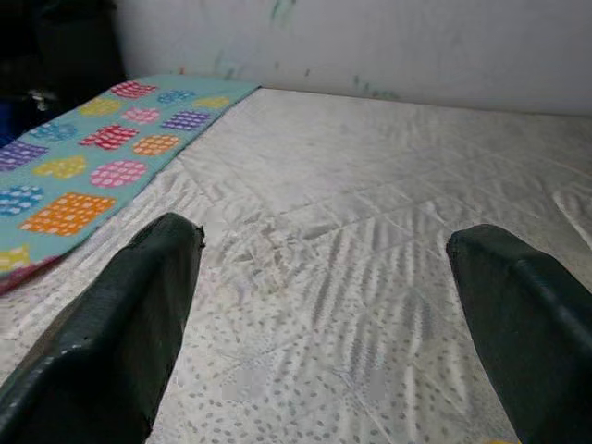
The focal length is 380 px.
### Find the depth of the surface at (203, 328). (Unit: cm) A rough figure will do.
55

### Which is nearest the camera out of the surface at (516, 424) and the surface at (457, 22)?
surface at (516, 424)

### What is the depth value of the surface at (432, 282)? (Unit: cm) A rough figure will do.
63

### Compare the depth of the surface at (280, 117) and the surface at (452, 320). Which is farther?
surface at (280, 117)

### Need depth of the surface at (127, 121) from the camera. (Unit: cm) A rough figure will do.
116

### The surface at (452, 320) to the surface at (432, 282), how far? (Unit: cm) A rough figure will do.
8

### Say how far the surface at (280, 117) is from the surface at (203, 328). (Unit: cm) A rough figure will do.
81

